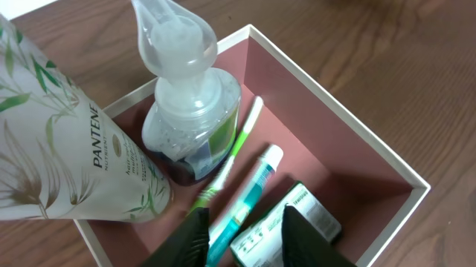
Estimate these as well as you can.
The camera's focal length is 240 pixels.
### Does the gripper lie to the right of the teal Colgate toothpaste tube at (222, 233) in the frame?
yes

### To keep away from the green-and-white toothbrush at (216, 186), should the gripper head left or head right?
right

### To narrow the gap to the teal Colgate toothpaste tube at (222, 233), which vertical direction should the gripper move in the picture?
down

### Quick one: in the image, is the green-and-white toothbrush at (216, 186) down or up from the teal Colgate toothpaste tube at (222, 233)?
up

